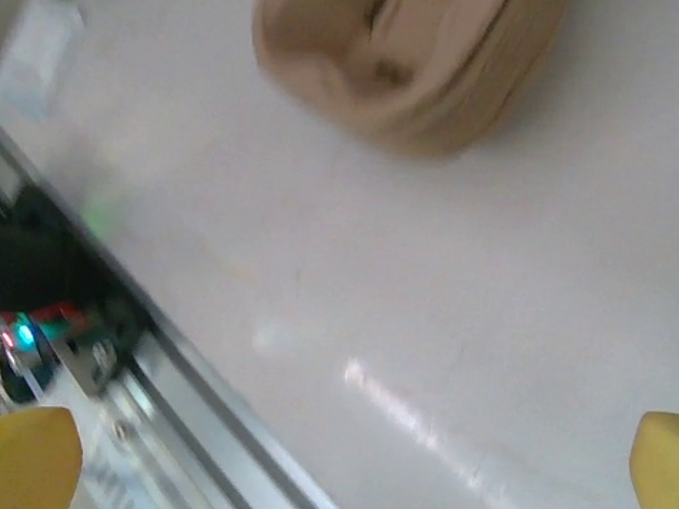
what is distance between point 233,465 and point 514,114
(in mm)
234mm

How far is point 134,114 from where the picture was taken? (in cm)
40.3cm

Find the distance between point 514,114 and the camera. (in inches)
9.9in

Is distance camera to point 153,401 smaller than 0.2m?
no

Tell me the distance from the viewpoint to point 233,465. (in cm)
31.1cm

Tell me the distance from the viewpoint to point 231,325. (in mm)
326mm

